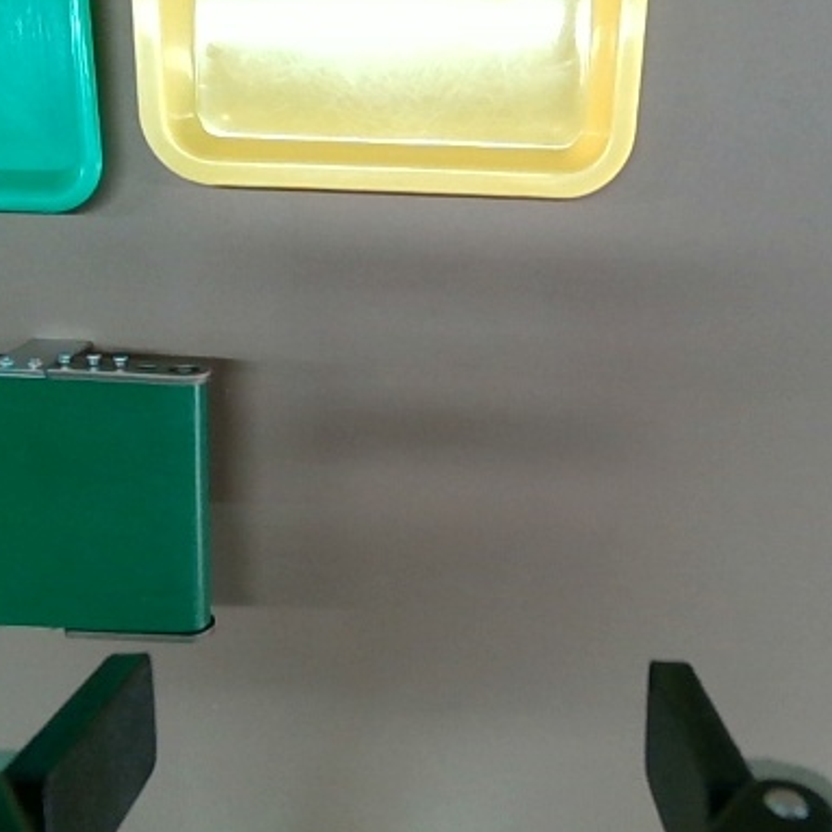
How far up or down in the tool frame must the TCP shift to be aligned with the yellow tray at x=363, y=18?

up by 21.9 centimeters

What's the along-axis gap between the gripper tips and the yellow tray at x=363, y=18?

roughly 32.2 centimeters

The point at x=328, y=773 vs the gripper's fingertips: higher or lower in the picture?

lower

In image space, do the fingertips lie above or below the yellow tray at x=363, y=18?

below

